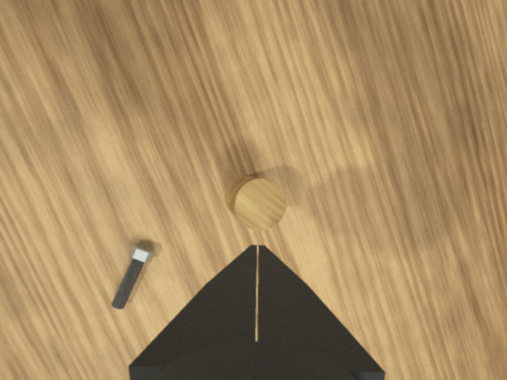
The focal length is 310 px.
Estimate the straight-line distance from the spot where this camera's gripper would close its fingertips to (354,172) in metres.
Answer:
0.197

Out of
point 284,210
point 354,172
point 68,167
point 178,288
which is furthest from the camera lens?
point 354,172

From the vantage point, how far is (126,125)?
10.92 inches

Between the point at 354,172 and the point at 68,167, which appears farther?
the point at 354,172

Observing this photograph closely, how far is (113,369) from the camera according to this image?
0.947 feet

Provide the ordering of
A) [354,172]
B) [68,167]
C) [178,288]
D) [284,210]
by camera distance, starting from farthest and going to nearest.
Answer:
[354,172] > [178,288] > [68,167] > [284,210]

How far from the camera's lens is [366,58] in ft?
1.056

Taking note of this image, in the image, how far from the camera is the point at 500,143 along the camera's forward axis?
0.365 m

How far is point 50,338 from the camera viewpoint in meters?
0.275

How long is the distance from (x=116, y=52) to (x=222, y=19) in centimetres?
10.1

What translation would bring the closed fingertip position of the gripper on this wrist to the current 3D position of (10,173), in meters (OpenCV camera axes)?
(-0.206, -0.047, 0.093)

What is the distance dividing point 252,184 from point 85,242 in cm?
16.2

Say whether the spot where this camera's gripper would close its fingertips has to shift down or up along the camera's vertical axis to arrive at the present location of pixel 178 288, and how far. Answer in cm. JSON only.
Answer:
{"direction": "down", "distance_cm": 6.0}

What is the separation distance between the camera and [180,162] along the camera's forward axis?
0.289m

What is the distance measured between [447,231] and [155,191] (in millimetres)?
324

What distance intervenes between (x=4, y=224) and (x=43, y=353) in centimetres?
11.9

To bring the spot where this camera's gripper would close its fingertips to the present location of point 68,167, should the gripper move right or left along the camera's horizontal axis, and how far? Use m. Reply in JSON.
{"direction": "left", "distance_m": 0.163}

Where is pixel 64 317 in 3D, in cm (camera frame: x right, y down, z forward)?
(-16.8, 11.3, 27.7)

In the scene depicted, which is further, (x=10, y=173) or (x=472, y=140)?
(x=472, y=140)

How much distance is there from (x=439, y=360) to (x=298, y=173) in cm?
28.1

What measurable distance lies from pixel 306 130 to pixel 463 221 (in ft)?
0.718

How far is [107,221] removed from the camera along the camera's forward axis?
279 millimetres

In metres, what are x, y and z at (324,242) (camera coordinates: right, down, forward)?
(0.075, 0.055, 0.326)

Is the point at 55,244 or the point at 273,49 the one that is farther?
the point at 273,49

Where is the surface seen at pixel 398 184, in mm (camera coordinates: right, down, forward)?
(158, -6, 340)

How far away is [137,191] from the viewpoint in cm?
28.3

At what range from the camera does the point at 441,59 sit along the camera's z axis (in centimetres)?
34.1
